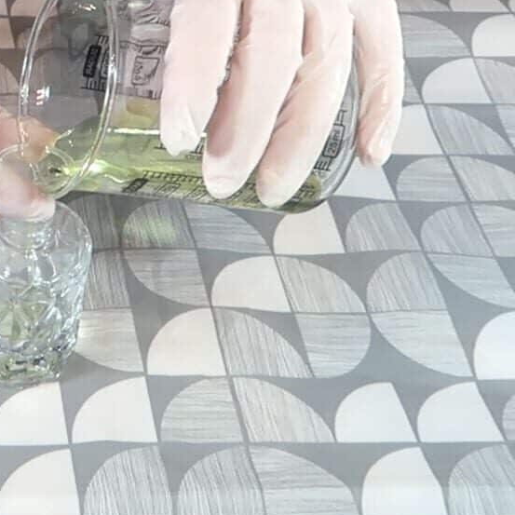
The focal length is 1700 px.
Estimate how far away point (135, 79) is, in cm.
60.4
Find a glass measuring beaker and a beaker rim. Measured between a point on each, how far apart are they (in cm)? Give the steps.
Glass measuring beaker: pixel (125, 104), depth ≈ 59.4 cm
Beaker rim: pixel (112, 62), depth ≈ 57.6 cm
Gap in the image plane ≈ 1.4 cm
Depth gap = 59.4 − 57.6 = 1.8 cm
Distance = √(gap in the image plane² + depth gap²) = √(1.4² + 1.8²) = 2.3 cm
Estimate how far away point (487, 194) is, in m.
0.768
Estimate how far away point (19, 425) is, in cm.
65.8
